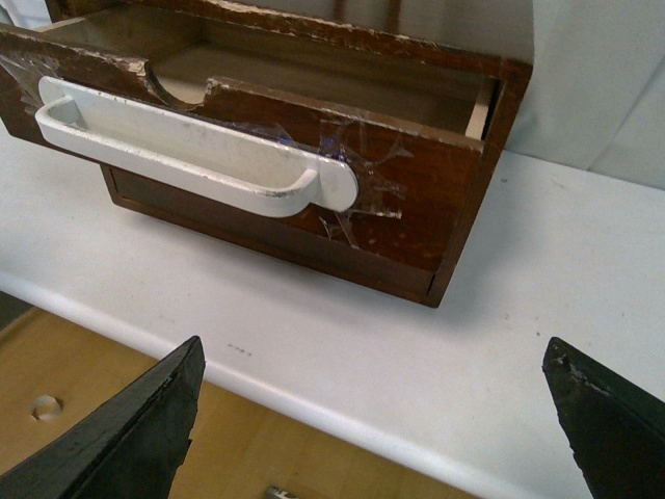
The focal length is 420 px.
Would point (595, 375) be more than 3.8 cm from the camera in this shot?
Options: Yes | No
Yes
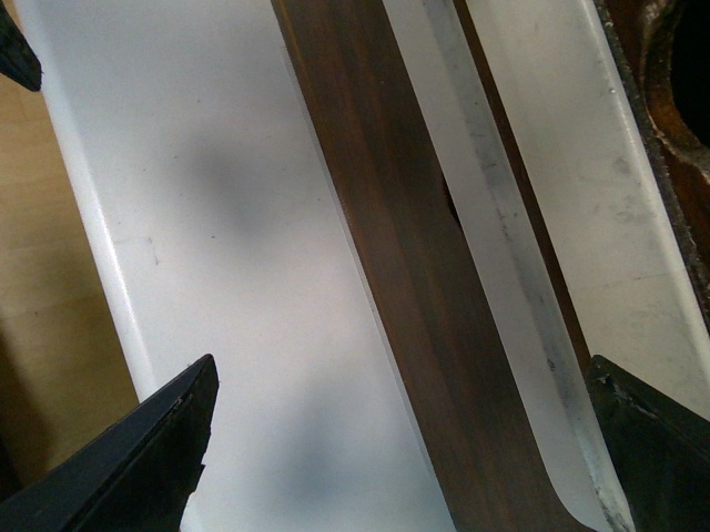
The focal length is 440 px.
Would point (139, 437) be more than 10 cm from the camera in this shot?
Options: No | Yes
No
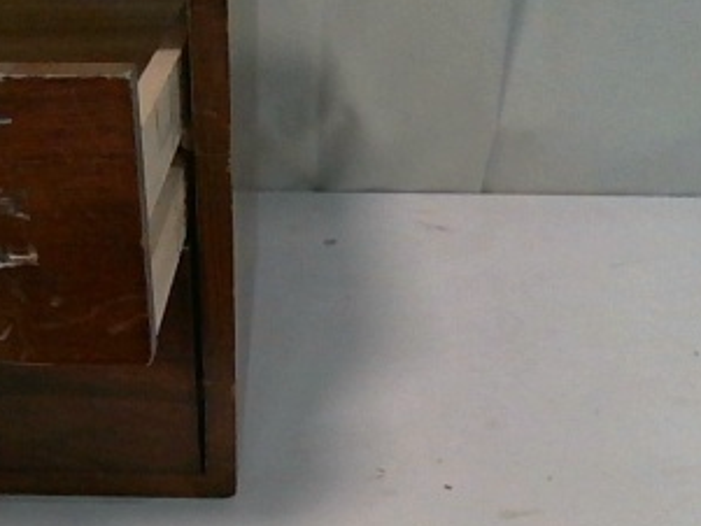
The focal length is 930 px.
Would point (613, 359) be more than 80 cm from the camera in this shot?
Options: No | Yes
No
